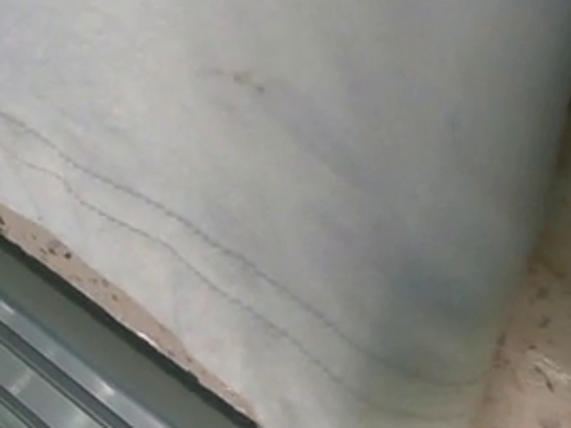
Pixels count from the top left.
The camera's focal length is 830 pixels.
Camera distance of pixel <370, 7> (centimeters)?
The depth is 9.1 cm.
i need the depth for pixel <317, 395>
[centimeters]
It's about 12.2 cm away.
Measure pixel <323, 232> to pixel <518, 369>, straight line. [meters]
I get 0.031 m.
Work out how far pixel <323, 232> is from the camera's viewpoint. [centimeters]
Estimated at 11.2 cm.
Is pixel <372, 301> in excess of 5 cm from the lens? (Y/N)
Y
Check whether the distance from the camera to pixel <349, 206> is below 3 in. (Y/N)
N
